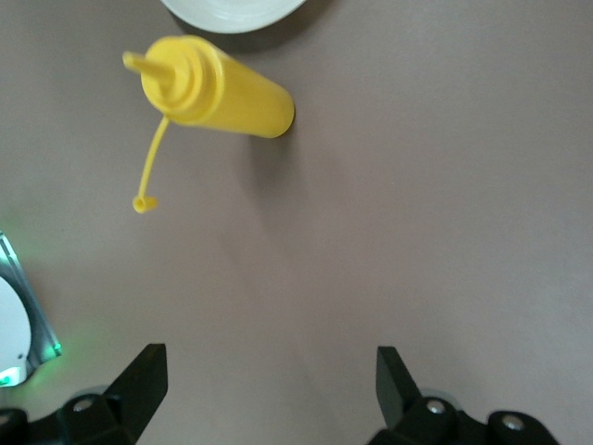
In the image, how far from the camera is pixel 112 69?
36.9 cm

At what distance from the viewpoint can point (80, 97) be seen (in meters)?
0.388

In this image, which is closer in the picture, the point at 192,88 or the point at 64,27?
the point at 192,88

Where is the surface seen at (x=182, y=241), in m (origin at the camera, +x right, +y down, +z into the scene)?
(-0.125, 0.019, 0.383)

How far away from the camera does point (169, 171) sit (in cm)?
37.2

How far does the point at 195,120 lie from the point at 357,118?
155 mm

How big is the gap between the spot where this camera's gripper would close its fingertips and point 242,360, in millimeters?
246

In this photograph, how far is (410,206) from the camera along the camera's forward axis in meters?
0.308

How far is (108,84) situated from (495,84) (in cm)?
36.7

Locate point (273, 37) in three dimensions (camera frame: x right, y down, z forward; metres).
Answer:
(-0.022, -0.165, 0.315)

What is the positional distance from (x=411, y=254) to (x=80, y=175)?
370mm

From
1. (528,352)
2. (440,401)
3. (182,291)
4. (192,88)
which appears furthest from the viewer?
(182,291)

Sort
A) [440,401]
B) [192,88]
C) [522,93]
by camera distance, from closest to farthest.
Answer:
[440,401] < [192,88] < [522,93]

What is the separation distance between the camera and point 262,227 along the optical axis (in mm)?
351

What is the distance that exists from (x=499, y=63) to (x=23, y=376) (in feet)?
2.157

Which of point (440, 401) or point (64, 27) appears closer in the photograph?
point (440, 401)

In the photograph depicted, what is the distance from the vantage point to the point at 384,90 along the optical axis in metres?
0.297

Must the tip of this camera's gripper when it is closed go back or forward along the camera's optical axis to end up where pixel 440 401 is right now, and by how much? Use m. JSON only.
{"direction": "back", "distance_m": 0.059}

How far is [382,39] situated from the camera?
29.1 cm

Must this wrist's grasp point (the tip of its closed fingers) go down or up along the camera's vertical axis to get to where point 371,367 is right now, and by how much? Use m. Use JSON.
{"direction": "down", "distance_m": 0.079}

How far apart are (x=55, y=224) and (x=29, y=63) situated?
0.604 feet

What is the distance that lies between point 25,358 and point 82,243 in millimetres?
194

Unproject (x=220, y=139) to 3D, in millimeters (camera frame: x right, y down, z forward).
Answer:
(-76, -82, 348)

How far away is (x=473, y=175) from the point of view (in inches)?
11.39

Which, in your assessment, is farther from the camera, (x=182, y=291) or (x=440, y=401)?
(x=182, y=291)

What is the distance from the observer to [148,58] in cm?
18.8

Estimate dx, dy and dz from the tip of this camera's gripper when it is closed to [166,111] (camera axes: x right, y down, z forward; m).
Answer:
(-0.061, -0.120, 0.029)
